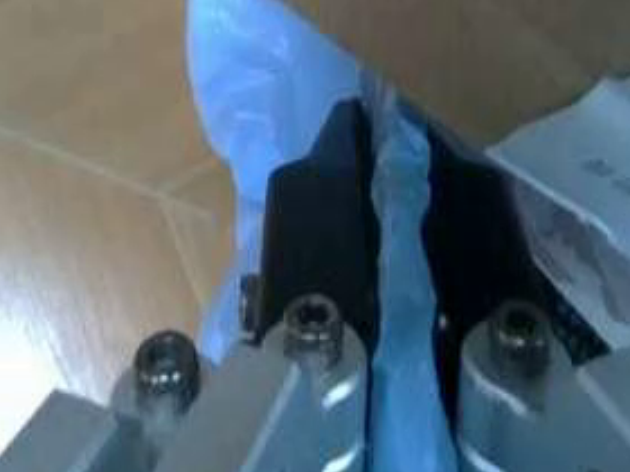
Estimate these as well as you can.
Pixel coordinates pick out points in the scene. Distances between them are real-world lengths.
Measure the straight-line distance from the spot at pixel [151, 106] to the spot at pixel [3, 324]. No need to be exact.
Close to 14 cm.
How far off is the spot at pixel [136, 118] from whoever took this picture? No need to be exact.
50 cm.
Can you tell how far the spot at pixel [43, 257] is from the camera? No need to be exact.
The depth is 47 cm.
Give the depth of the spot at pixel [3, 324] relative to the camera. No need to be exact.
Around 46 cm.
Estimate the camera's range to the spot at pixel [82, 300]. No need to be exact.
I'd estimate 47 cm.
